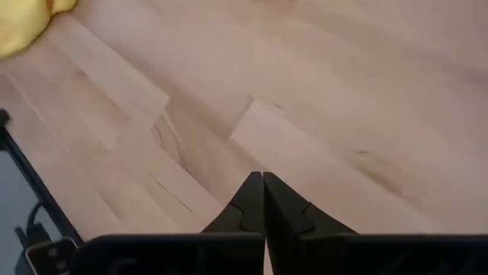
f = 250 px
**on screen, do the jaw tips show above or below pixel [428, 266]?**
above

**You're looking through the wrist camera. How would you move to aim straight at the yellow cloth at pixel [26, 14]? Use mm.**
302 to the left / 96 up

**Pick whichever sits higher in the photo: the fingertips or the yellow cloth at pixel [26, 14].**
the yellow cloth at pixel [26, 14]

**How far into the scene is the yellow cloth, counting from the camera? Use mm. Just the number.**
331

